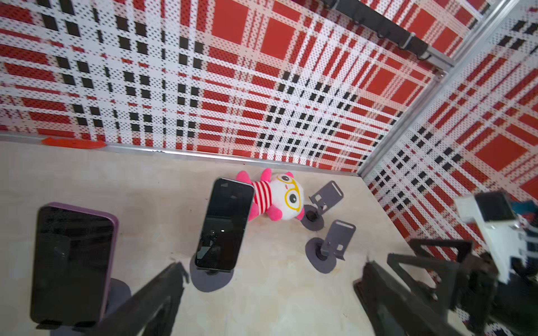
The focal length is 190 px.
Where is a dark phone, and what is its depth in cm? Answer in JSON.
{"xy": [225, 224], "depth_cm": 31.9}
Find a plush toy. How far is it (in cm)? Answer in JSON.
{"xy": [276, 197], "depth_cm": 47.4}
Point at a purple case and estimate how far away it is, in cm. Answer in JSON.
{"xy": [73, 262], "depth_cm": 20.9}
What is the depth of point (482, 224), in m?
0.221
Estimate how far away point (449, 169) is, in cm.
59.7
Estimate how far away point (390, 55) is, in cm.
54.5
